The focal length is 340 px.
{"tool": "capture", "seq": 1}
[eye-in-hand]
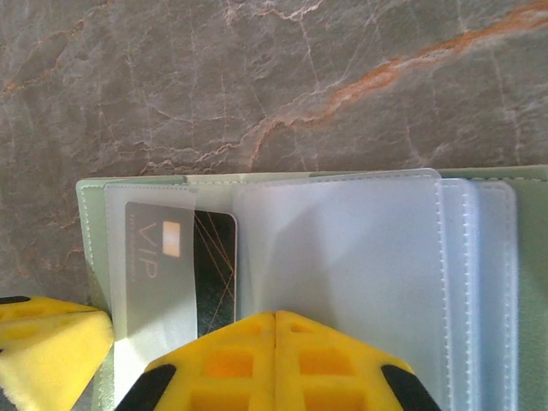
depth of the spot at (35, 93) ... 0.170 metres.
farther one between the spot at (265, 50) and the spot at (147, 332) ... The spot at (147, 332).
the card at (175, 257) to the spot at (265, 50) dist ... 0.074 metres.
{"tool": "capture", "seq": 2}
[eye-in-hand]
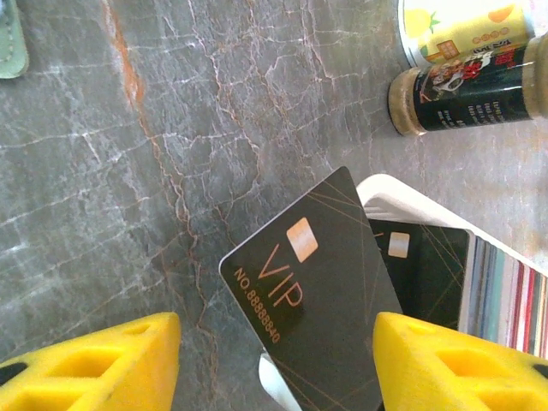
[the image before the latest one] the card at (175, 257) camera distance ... 0.114 metres.
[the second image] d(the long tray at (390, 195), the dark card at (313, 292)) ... 0.051 metres.
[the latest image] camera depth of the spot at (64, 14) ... 0.096 metres.
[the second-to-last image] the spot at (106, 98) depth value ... 0.143 metres.
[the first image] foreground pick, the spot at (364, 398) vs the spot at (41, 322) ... The spot at (364, 398).
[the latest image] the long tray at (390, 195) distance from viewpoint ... 0.127 metres.
